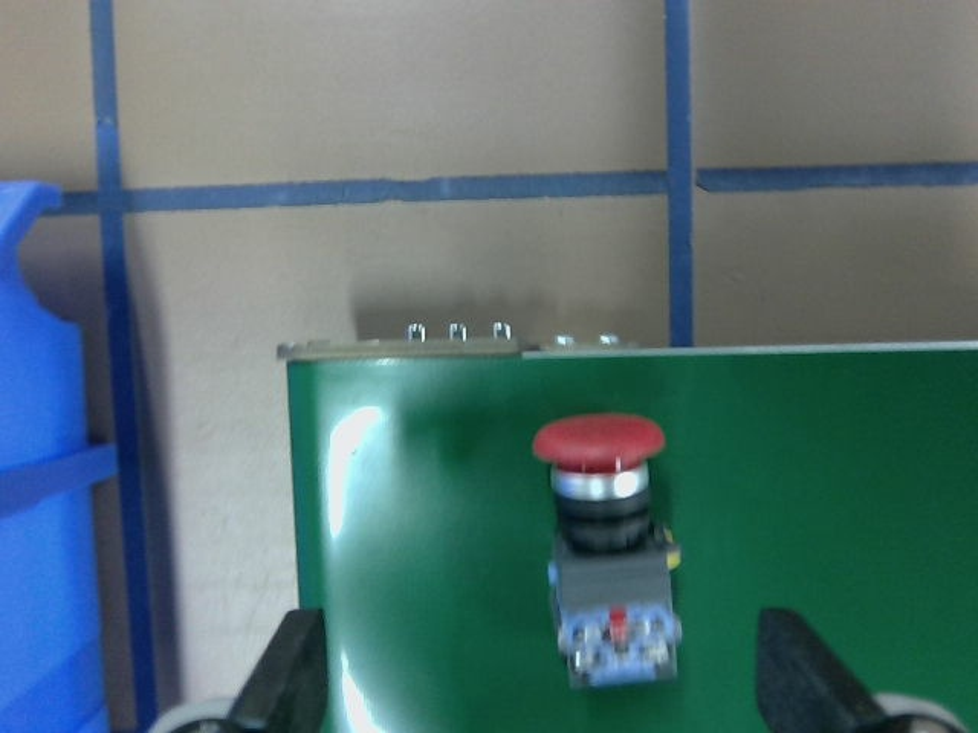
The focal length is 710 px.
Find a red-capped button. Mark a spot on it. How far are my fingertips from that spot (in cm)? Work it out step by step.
Where the fingertips would meet: pixel (548, 623), depth ~ 16.0 cm
Red-capped button: pixel (586, 443), depth ~ 22.9 cm
Ahead = object depth - fingertip depth = 22.9 - 16.0 = 6.9 cm
Right of the fingertips ~ 1.8 cm
Down from the fingertips ~ -3.3 cm
Total distance = sqrt(ahead**2 + right**2 + down**2) = sqrt(6.9**2 + 1.8**2 + (-3.3)**2) = 7.9 cm
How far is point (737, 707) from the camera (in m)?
0.239
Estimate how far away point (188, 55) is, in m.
0.297
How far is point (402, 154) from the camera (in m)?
0.299
